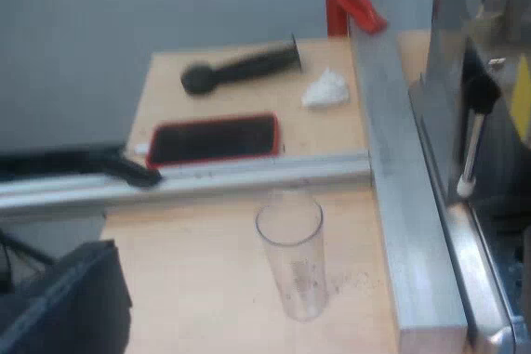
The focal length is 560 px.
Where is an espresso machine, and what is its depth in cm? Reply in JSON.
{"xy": [530, 47], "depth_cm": 28.2}
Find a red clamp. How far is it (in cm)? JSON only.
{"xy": [351, 3], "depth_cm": 70.8}
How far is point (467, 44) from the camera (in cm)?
39.4
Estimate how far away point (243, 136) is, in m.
0.633
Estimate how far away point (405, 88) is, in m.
0.612
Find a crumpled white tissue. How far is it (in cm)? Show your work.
Location: (325, 89)
Endpoints: (305, 92), (346, 83)
Size in the image = sqrt((346 - 305)^2 + (92 - 83)^2) = 42 px
Actual size: about 5.0 cm
Distance from the camera = focal length * actual size / size in the image = 560 * 5.0 / 42 = 66.7 cm
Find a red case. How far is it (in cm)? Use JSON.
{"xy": [214, 138], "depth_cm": 63.5}
